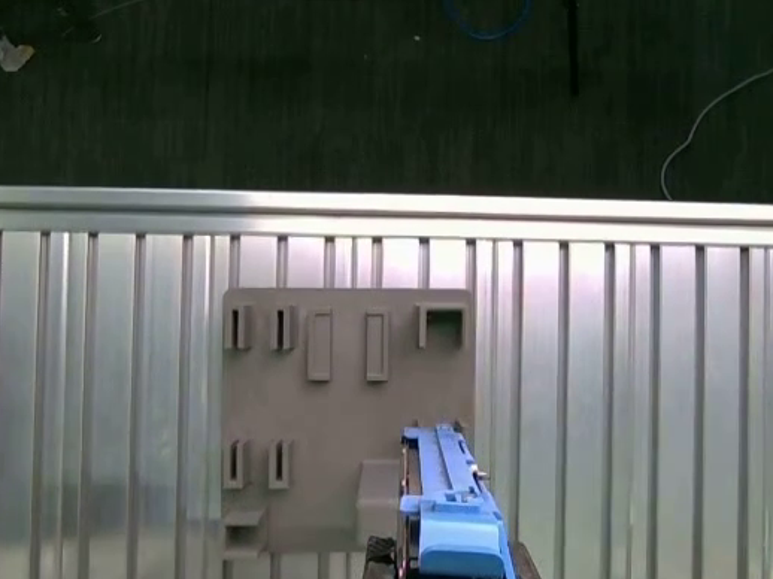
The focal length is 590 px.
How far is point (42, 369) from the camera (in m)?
0.487
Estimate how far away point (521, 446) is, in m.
0.500
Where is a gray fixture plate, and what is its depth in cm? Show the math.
Position in the image: (345, 399)
Edges: (347, 288), (347, 551)
Apparent span = 551 - 288 = 263 px
Actual span ≈ 21.6 cm
Depth = focal length × actual span / apparent span = 590 × 21.6 / 263 = 48.5 cm
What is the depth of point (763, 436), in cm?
50.8
